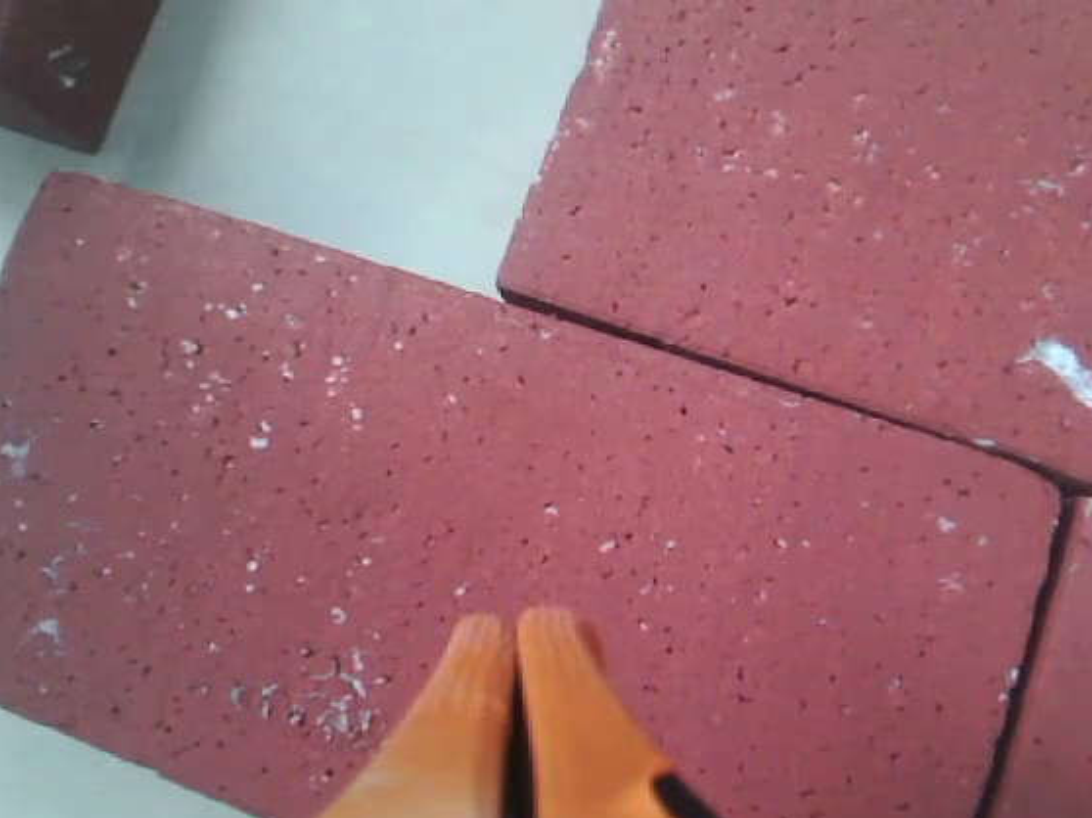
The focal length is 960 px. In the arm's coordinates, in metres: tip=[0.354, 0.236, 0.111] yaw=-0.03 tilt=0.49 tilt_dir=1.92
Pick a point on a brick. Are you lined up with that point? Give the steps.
Brick: at (239, 454)
Where the gripper would land: (588, 625)
Offset right in the image ≈ -0.077 m
Offset up in the image ≈ 0.035 m
Image right, in the arm's axes = (cos(yaw), sin(yaw)) = (cos(-0.03), sin(-0.03)) = (1.000, -0.030)
Image up, in the arm's axes = (-sin(yaw), cos(yaw)) = (0.030, 1.000)
Move = offset right × image right + offset up × image up = -0.077 × (1.000, -0.030) + 0.035 × (0.030, 1.000) = (-0.076, 0.037) m
New position = tip + move = (0.354, 0.236) + (-0.076, 0.037) = (0.278, 0.273) m
Length of the move = √((-0.076)² + 0.037²) = 0.085 m
Lined up (within 0.02 m)? 0.085 ≥ 0.02, so no
